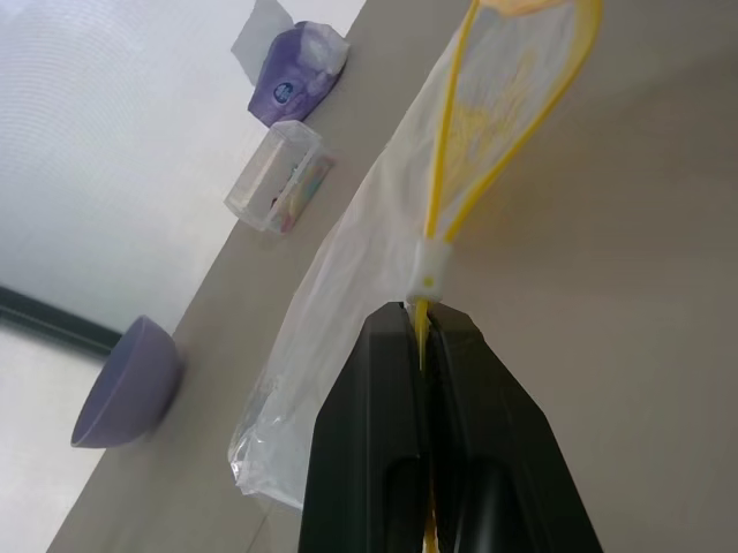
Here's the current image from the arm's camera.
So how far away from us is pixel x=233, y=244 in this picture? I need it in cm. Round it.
55
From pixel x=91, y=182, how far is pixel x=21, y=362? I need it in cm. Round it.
30
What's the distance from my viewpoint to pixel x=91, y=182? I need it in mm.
710
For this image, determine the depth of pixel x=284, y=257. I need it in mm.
401
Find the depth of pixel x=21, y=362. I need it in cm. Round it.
70
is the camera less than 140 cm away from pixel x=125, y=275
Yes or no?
yes
